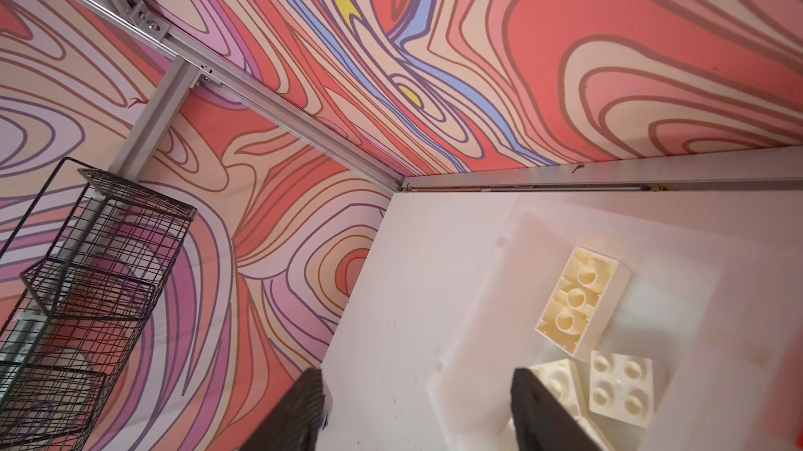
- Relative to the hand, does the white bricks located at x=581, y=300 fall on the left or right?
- right
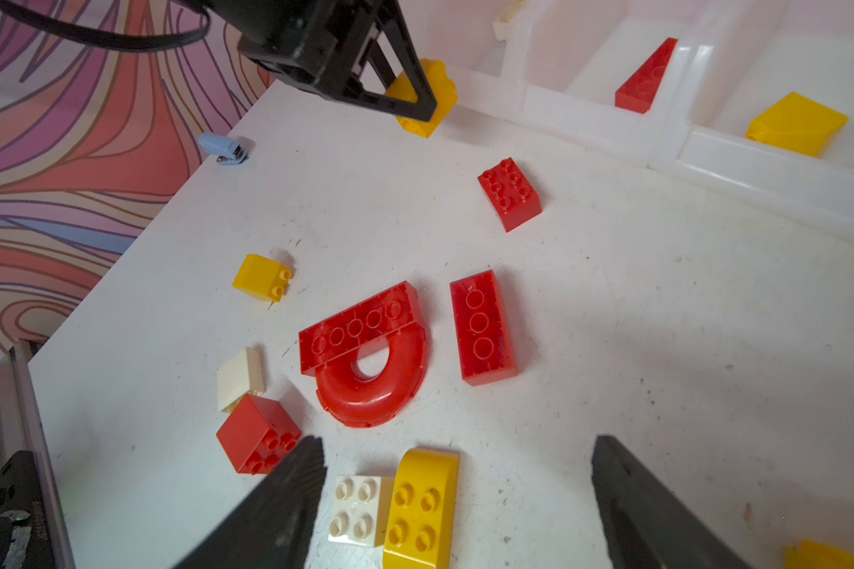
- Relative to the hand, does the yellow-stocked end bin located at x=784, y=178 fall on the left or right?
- right
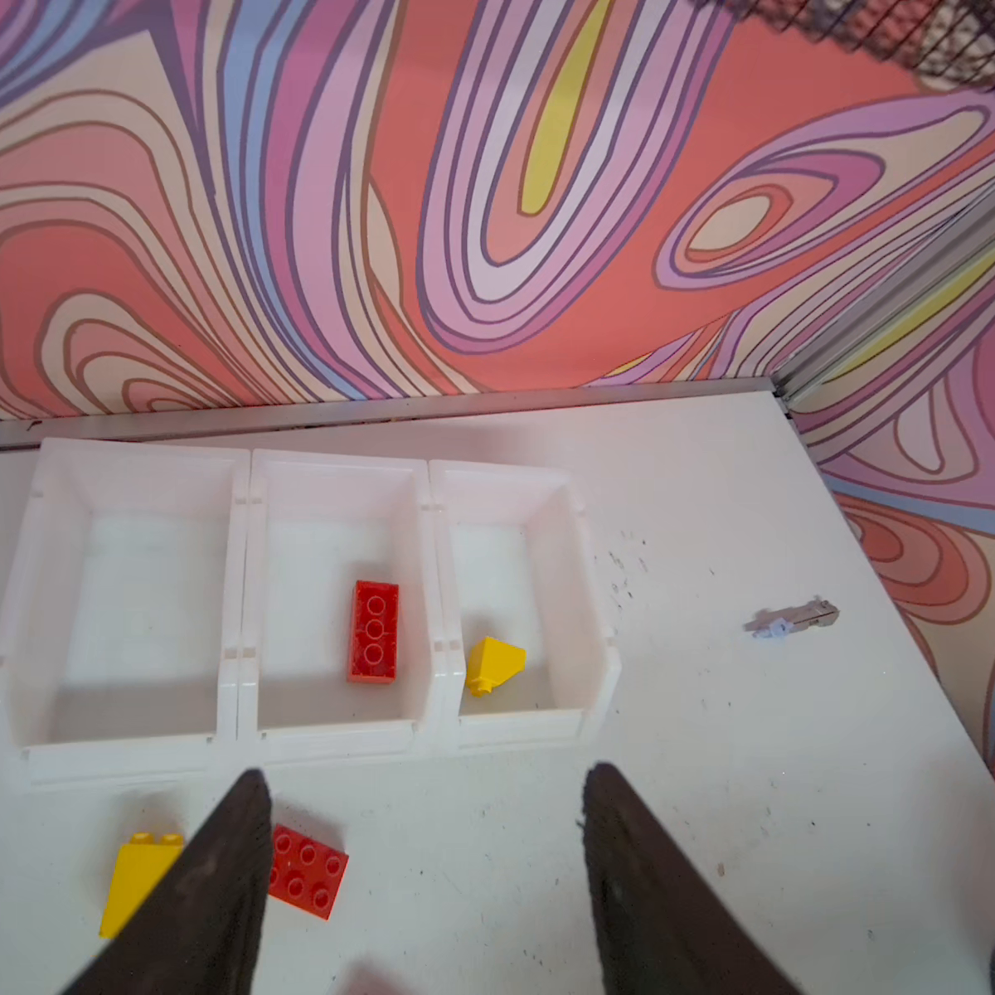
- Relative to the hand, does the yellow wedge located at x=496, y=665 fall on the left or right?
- right
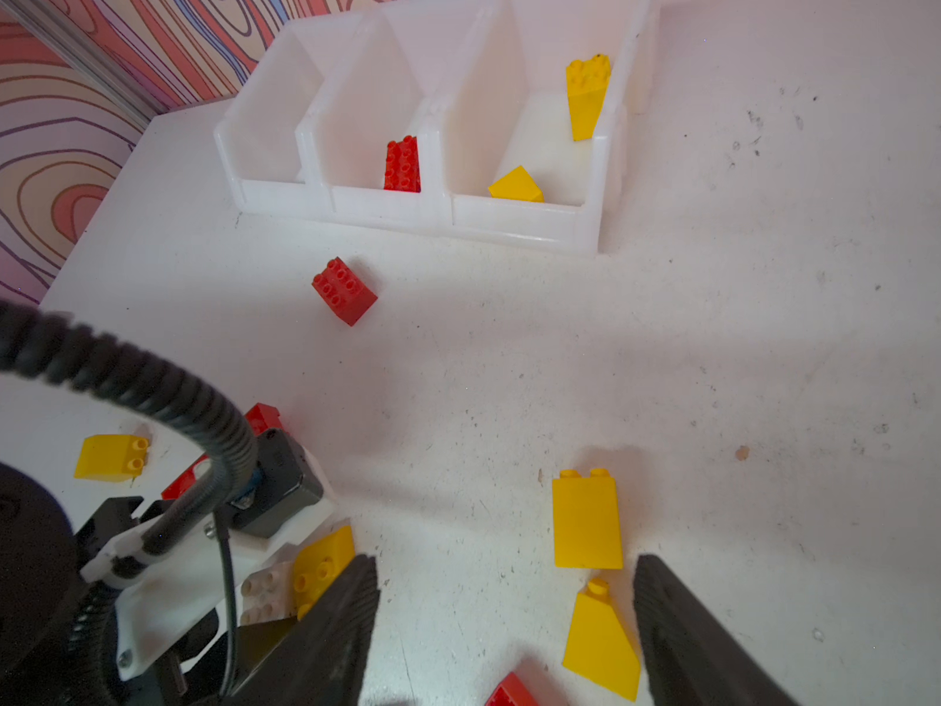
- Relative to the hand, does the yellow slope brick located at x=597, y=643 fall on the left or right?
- right
